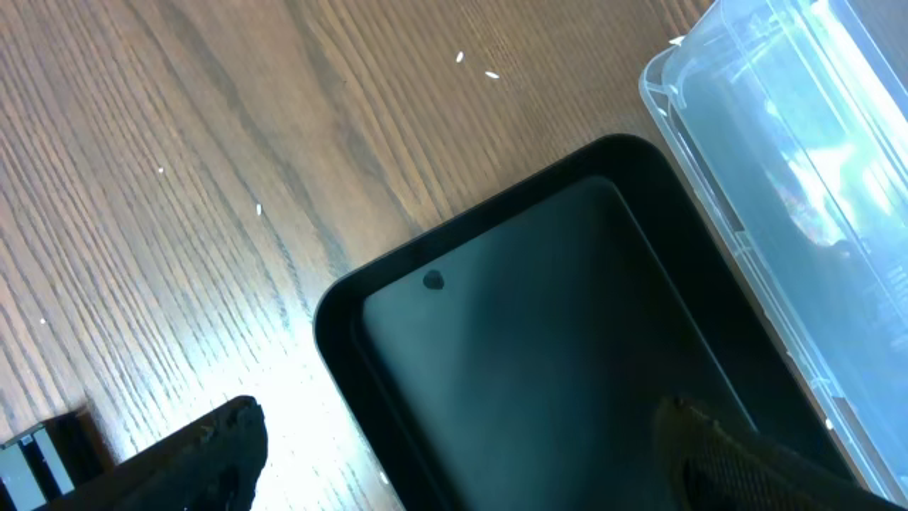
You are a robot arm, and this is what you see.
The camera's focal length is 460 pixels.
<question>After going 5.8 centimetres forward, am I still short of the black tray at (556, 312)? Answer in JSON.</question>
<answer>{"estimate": true}</answer>
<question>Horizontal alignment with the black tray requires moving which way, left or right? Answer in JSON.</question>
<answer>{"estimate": "right"}</answer>
